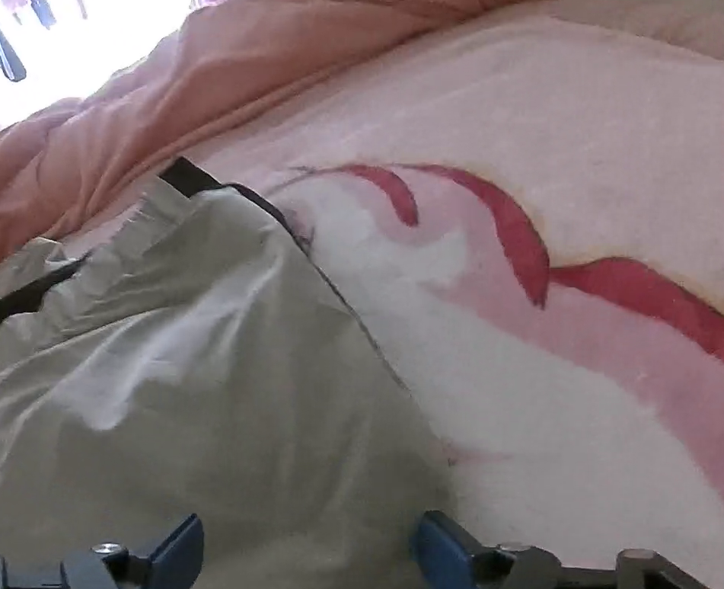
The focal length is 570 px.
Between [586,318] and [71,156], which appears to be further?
[71,156]

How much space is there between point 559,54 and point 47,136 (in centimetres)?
64.3

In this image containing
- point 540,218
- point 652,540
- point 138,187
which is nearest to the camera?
point 652,540

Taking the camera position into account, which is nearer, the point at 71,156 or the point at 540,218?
the point at 540,218

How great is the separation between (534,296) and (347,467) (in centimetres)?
11.0

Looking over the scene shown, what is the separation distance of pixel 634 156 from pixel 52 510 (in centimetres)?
32.6

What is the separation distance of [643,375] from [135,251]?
0.880 feet

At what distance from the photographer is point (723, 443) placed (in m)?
0.14

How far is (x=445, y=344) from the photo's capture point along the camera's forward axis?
219mm

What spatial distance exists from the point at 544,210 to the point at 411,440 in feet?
0.51

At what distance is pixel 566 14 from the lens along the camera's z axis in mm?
587

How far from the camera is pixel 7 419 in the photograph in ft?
0.73

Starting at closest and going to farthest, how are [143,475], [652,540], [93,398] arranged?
[652,540]
[143,475]
[93,398]

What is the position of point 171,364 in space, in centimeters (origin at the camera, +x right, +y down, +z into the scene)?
(-6.9, 2.4, 19.6)

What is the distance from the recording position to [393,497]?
0.502 ft

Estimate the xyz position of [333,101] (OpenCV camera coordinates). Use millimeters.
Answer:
(-26, -201, 564)

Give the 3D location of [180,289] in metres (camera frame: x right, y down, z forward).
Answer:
(-0.086, -0.004, 0.261)

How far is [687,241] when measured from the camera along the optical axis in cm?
21.8

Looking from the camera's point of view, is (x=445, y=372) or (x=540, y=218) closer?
(x=445, y=372)

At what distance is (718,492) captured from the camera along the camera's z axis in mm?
131

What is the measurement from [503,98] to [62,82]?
2741mm

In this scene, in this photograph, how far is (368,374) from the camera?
0.18 meters

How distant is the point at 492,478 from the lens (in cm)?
16.4
